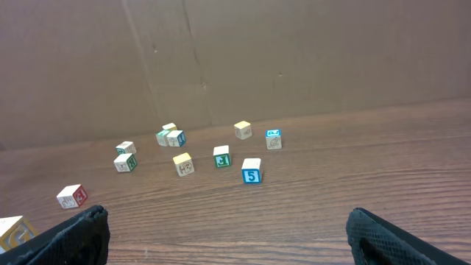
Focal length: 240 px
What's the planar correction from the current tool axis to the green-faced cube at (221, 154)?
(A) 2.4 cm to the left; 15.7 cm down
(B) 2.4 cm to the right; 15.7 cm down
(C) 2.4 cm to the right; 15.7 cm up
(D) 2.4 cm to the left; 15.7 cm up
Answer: A
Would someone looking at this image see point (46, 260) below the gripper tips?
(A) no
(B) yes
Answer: B
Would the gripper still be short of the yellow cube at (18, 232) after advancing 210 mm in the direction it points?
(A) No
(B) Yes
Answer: A
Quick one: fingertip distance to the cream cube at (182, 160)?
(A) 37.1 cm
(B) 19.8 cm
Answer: A
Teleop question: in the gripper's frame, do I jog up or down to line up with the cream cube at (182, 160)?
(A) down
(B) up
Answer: A
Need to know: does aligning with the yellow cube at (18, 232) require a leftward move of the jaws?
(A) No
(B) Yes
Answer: B
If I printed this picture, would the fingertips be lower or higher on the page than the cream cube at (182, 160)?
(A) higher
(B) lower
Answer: B
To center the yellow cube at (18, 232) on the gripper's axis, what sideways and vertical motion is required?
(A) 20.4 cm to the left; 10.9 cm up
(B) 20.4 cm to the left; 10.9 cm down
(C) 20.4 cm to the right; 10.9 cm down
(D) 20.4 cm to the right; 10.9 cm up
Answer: B
